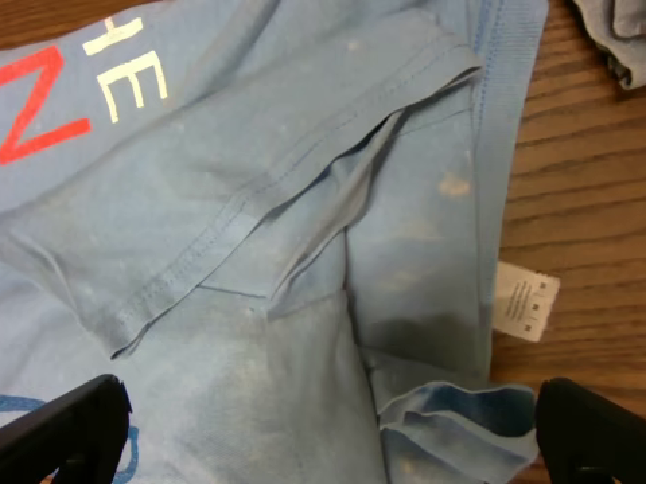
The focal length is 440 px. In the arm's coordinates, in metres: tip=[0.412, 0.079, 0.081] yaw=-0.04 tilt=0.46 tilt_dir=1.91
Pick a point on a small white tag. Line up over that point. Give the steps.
Small white tag: pixel (528, 289)
Spot straight below the gripper: (368, 327)
Offset right in the image ~ 0.061 m
Offset up in the image ~ 0.016 m
Image right, in the arm's axes = (cos(yaw), sin(yaw)) = (cos(-0.04), sin(-0.04)) = (0.999, -0.040)
Image up, in the arm's axes = (-sin(yaw), cos(yaw)) = (0.040, 0.999)
Move = offset right * image right + offset up * image up = 0.061 * (0.999, -0.040) + 0.016 * (0.040, 0.999) = (0.062, 0.014) m
New position = tip + move = (0.412, 0.079) + (0.062, 0.014) = (0.474, 0.093) m
Length of the move = sqrt(0.062**2 + 0.014**2) = 0.064 m
Lined up before moving (within 0.02 m)? 0.064 >= 0.02, so no
